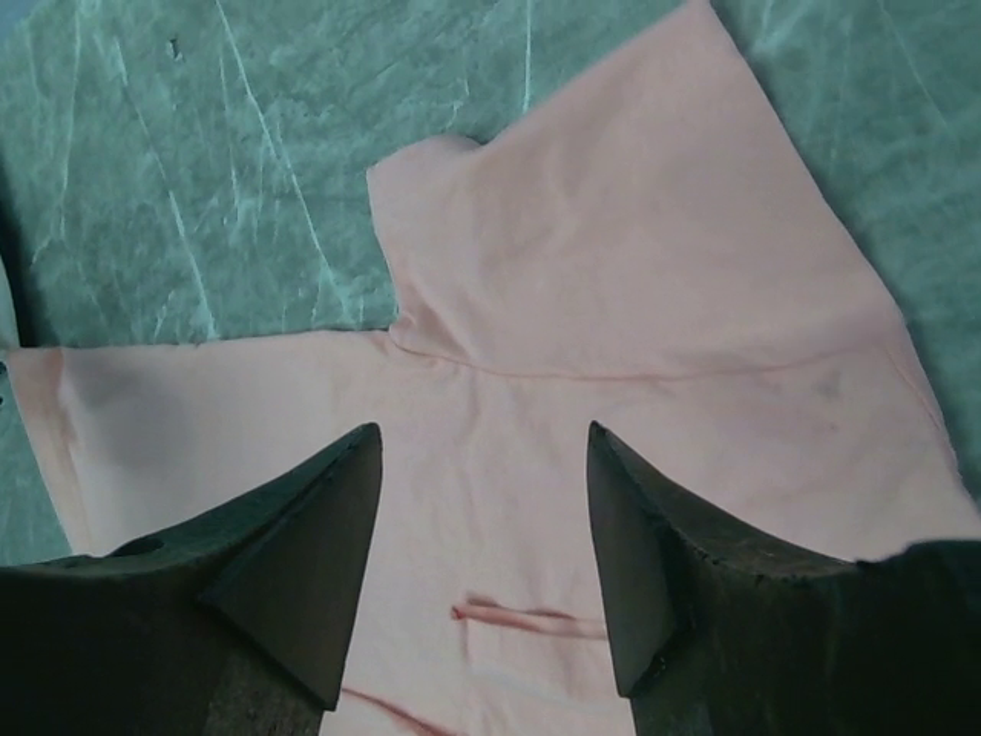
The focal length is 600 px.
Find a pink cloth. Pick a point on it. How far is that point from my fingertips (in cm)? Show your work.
Where the fingertips would meet: at (481, 439), depth ≈ 14.9 cm
Pink cloth: at (635, 264), depth ≈ 25.3 cm
Ahead = object depth - fingertip depth = 25.3 - 14.9 = 10.4 cm
Right of the fingertips ≈ 6.1 cm
Down from the fingertips ≈ -6.0 cm
Straight-line distance = √(ahead² + right² + down²) = √(10.4² + 6.1² + (-6.0)²) = 13.5 cm
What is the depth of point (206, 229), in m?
0.379
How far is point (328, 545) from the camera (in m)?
0.106
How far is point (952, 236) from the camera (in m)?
0.200
